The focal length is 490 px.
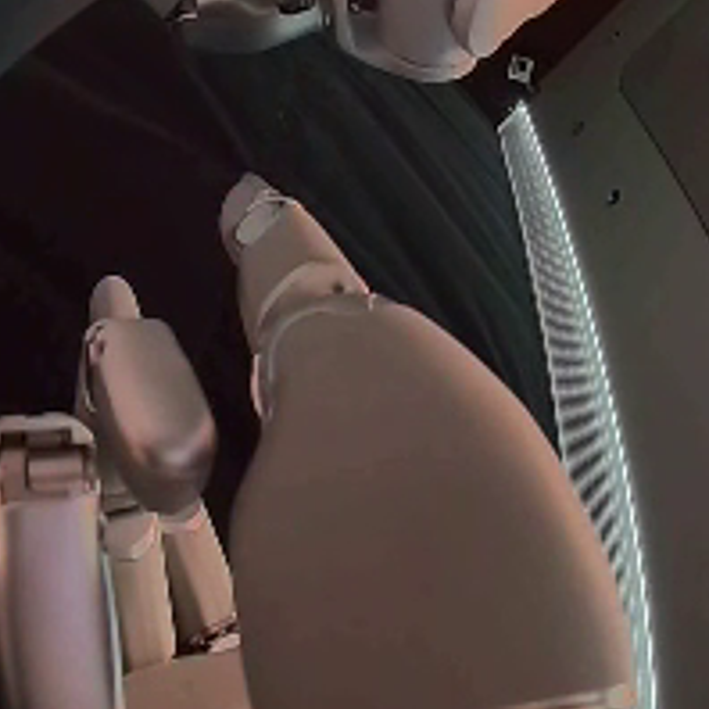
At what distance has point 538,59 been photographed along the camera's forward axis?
9.822 ft

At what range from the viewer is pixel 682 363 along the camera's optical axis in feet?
4.838

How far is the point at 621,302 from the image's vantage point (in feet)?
5.931

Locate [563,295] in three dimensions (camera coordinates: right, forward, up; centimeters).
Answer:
(93.5, 208.3, 20.8)

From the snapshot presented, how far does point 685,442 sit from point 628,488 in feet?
0.710

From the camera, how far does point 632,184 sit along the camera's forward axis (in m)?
2.001

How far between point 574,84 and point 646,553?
2.299 meters

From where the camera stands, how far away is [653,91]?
2.064 m

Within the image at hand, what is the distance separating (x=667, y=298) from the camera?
1626 millimetres

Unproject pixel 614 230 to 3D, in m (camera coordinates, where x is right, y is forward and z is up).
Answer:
(1.153, 1.993, 0.427)

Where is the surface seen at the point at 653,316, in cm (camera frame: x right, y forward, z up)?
(111.2, 165.0, 11.2)

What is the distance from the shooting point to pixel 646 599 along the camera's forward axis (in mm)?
1222

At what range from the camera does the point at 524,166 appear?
278.9 cm

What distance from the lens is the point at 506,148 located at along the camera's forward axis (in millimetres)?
3041
